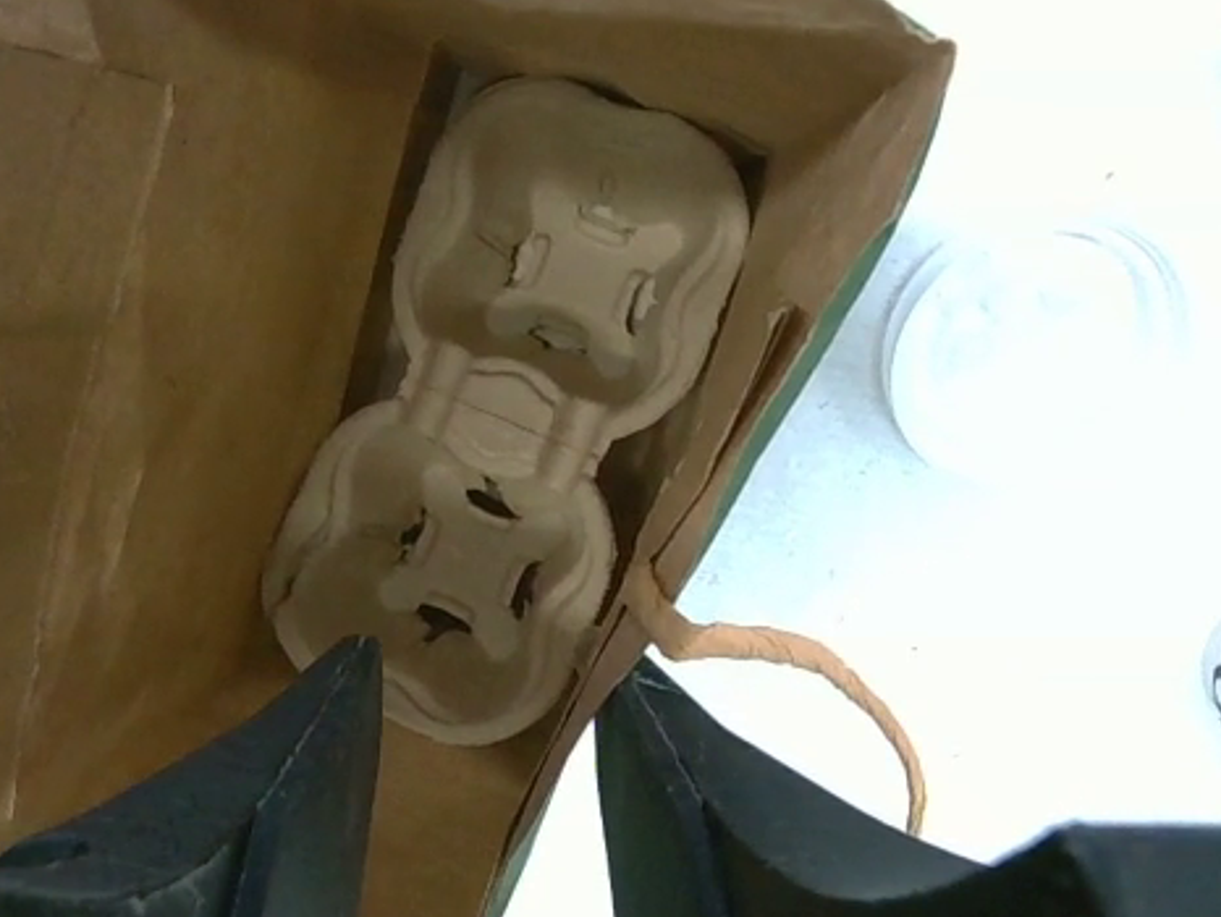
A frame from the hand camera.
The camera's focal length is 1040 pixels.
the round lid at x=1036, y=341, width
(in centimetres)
10.2 centimetres
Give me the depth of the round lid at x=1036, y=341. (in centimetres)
34.1 centimetres
